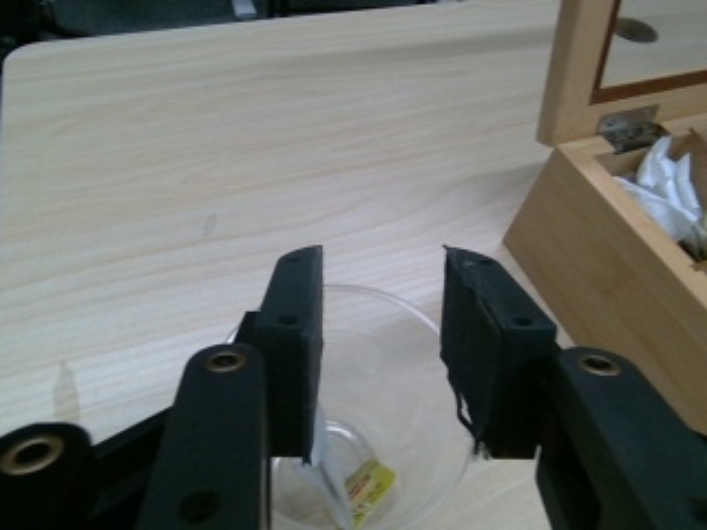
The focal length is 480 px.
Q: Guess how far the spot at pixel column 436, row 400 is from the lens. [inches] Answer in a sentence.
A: Relative to the camera, the spot at pixel column 436, row 400 sits at a depth of 9.0 in.
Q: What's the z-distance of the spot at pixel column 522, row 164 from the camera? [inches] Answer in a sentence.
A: The estimated depth of the spot at pixel column 522, row 164 from the camera is 13.3 in.
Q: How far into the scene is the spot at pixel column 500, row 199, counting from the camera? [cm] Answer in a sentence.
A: Measured from the camera, the spot at pixel column 500, row 199 is 31.5 cm away.
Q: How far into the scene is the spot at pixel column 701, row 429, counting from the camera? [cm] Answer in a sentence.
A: The range from the camera to the spot at pixel column 701, row 429 is 19.6 cm.
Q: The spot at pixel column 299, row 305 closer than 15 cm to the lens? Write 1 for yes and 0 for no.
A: 1
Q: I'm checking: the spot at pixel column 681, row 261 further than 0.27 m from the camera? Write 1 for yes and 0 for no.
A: 0
